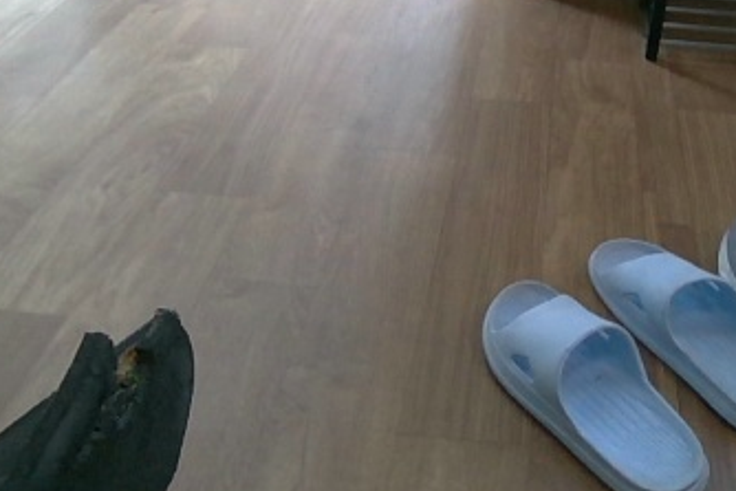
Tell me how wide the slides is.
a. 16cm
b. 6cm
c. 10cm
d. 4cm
c
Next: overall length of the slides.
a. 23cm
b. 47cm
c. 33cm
a
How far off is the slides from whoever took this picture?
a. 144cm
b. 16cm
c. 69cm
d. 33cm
c
